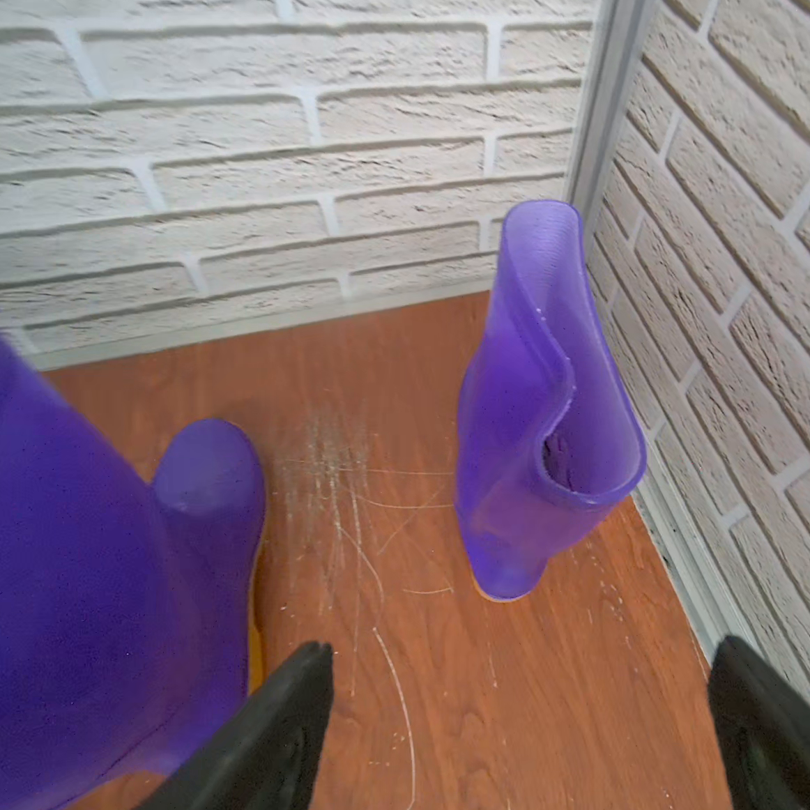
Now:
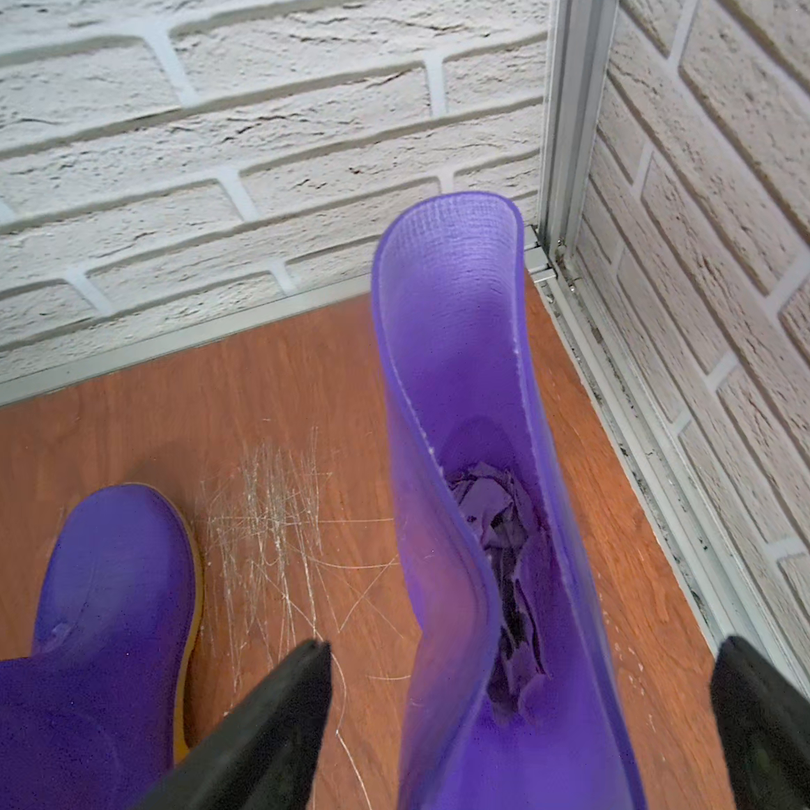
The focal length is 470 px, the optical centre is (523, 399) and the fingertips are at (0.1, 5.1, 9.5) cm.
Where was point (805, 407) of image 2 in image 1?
[747, 393]
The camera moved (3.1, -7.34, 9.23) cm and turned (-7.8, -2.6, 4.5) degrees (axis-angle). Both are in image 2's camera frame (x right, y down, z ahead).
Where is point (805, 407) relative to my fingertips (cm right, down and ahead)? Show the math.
Same point in image 1: (747, 393)
Lens distortion: small
Corrected for the turn = (747, 393) rotated by (7.8, 2.6, -4.5) degrees = (773, 308)
Shift in y = 308 − 407 = -99 px
Pixels from centre = 308 − 399 = -91 px
Depth = (focal length × move down − pixels from centre × move ahead) ÷ shift = (470 × (-7.34) − (-91) × 9.23) ÷ (-99) = (-3449.8 − (-839.93)) ÷ (-99) = -2609.87 ÷ (-99) = 26.4 cm
Right of the camera = (x − centre x) × depth ÷ focal length = (805 − 523) × 26.4 ÷ 470 = 15.8 cm
Down from the camera = (y − centre y) × depth ÷ focal length = (407 − 399) × 26.4 ÷ 470 = 0.4 cm
From the fingertips = (right, down, depth) − fingertips = (15.8, 0.4, 26.4) − (0.1, 5.1, 9.5) = (15.7, -4.7, 16.9) cm
Is that point where the fingertips would close? no
